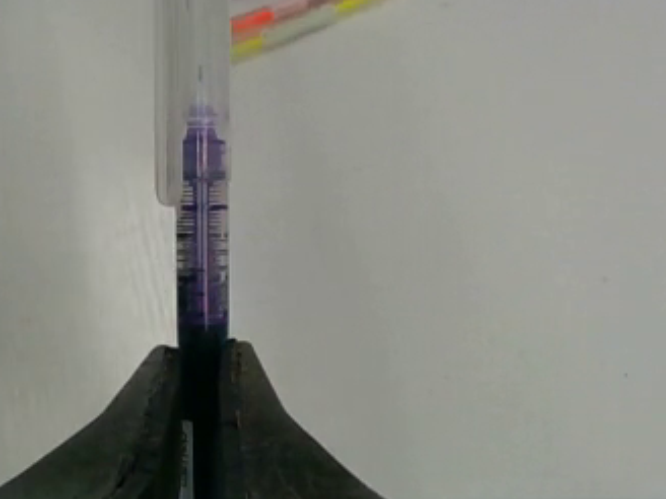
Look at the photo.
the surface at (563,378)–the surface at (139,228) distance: 22.4 cm
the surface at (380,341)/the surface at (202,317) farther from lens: the surface at (380,341)
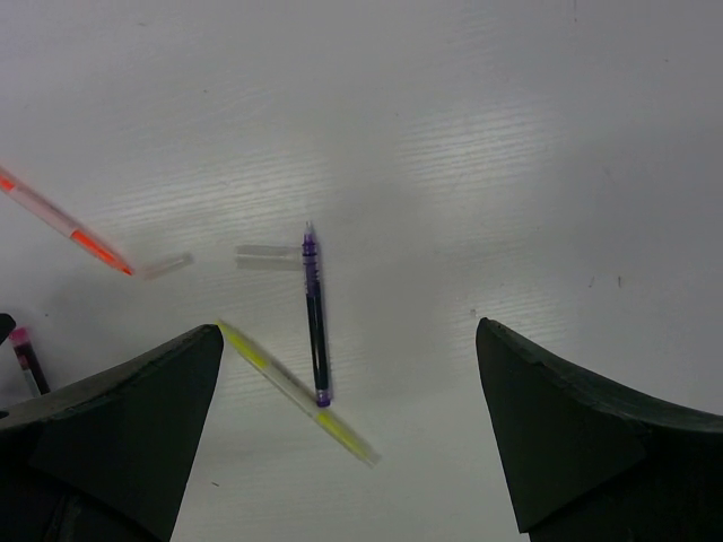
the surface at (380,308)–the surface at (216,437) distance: 15.0 cm
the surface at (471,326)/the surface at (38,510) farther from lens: the surface at (471,326)
